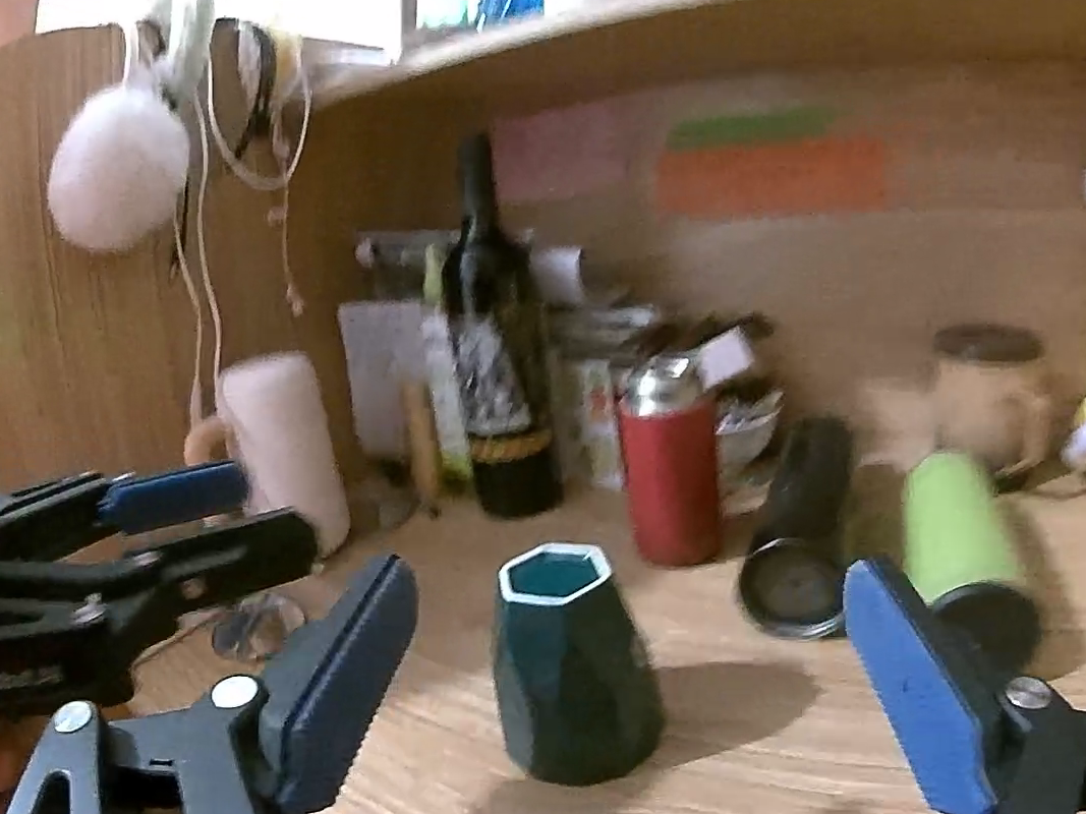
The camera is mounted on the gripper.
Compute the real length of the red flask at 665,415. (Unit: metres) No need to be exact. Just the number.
0.13

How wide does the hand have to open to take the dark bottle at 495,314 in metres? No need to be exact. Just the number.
0.07

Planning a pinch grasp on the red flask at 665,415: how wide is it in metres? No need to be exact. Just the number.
0.06

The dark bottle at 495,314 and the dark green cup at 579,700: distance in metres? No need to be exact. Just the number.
0.29

